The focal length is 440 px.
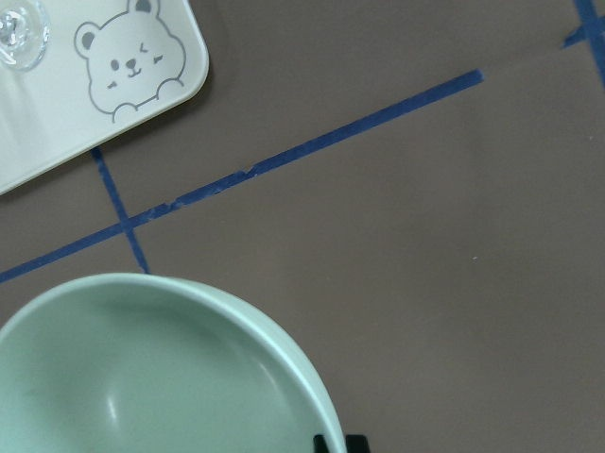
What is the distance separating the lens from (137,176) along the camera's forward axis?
39.5 centimetres

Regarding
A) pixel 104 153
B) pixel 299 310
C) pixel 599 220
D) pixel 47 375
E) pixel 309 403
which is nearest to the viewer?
pixel 309 403

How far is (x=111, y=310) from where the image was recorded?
0.19 m

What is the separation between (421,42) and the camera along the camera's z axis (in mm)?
315

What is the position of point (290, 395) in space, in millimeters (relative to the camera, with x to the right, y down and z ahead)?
(-5, 73, 186)

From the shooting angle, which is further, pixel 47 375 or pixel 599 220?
pixel 599 220

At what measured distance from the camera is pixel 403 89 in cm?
32.3

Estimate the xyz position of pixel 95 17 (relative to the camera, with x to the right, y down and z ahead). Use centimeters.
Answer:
(-18.1, -18.2, 37.9)

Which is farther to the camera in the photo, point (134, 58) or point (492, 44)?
point (134, 58)

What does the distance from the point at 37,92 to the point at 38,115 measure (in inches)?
0.82

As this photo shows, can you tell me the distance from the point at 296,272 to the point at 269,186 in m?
0.08

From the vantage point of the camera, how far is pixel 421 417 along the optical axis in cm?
35.8

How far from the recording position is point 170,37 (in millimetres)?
363

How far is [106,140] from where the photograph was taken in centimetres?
39.0

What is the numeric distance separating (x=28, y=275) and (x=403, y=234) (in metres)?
0.38

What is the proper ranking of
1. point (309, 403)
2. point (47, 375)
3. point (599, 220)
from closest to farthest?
1. point (309, 403)
2. point (47, 375)
3. point (599, 220)

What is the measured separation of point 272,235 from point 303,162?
2.63 inches

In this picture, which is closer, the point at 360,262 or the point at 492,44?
the point at 492,44

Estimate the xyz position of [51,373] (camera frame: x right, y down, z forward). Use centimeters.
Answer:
(-11.0, 6.5, 19.0)

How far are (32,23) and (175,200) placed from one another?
0.691 feet

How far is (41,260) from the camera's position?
0.44 m

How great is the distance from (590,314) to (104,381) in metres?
0.32

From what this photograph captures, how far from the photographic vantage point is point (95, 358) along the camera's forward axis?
19.3cm
